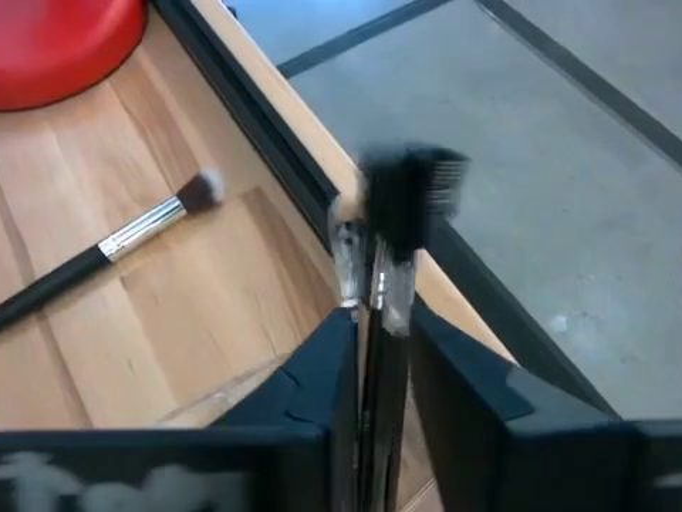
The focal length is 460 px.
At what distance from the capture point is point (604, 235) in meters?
1.168

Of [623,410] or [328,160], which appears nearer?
[328,160]

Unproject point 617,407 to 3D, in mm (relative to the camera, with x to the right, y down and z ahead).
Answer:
(601, 329, 999)

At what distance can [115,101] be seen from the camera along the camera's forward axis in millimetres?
288

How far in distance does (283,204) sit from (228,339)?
77 millimetres

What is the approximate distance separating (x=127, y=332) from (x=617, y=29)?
1.771 metres

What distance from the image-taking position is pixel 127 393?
21.1 cm

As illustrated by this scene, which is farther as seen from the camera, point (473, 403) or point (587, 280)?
point (587, 280)

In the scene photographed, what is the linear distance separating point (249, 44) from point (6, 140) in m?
0.159

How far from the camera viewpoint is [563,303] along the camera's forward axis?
1.103 meters

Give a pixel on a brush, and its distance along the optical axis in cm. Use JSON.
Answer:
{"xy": [382, 270], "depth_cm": 10.0}

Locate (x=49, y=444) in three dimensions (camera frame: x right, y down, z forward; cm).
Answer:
(-2.1, 1.4, 3.4)

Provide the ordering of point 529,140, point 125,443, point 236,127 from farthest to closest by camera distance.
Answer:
1. point 529,140
2. point 236,127
3. point 125,443

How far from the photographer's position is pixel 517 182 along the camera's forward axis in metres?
1.247

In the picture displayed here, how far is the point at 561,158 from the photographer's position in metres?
1.272

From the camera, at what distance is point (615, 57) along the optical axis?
141.7 centimetres

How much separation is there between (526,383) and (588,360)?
1134mm

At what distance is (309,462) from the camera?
0.148ft

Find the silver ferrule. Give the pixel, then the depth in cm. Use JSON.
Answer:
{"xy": [350, 270], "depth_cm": 11.0}
